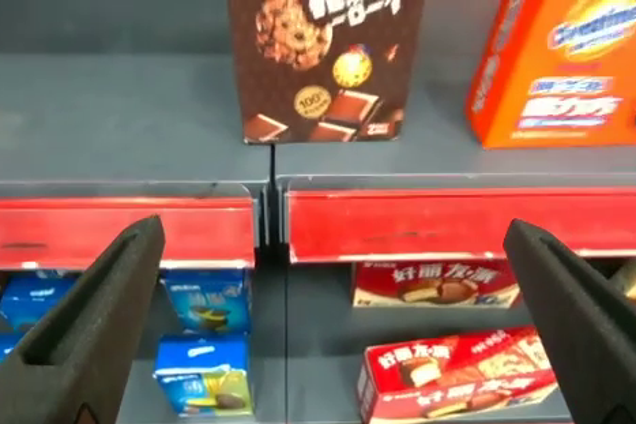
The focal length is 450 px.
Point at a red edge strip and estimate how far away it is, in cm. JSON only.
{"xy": [63, 224], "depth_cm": 24.1}
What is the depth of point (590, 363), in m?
0.087
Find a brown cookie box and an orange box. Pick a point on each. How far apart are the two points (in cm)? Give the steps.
Brown cookie box: pixel (326, 68), depth ≈ 22.5 cm
Orange box: pixel (616, 68), depth ≈ 22.2 cm
Gap across the image ≈ 14.6 cm
Depth gap = 22.5 - 22.2 = 0.3 cm
Straight-line distance = √(gap across the image² + depth gap²) = √(14.6² + 0.3²) = 14.6 cm
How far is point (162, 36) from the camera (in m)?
0.344
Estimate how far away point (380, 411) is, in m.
0.510
